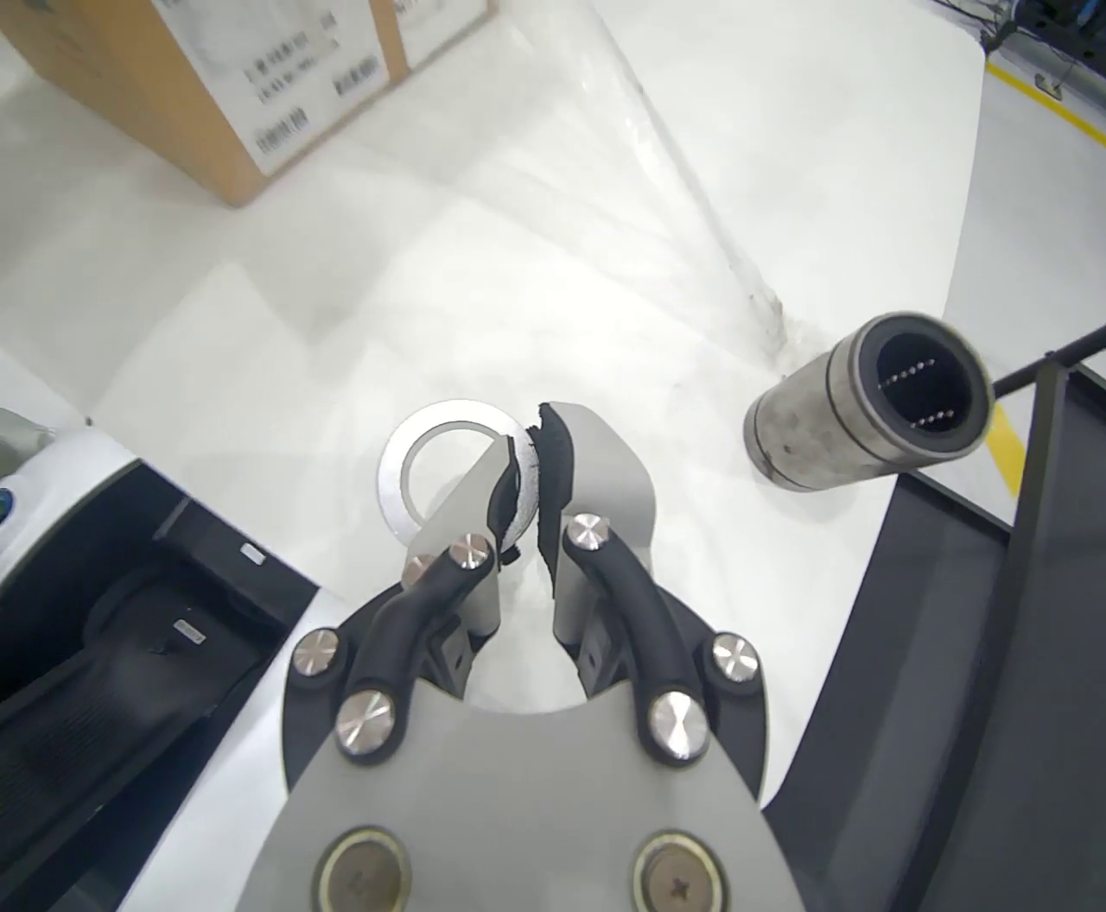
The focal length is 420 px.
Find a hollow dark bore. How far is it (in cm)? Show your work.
Pixel: (929, 389)
Edges: (883, 343), (963, 421)
Apparent size = √((963 − 883)² + (421 − 343)²) = 112 px
True size ≈ 3.6 cm
Depth = focal length × true size ÷ apparent size = 420 × 3.6 ÷ 112 = 13.5 cm
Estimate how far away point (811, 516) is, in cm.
18.0
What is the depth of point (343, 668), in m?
0.07
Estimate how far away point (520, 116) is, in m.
0.24
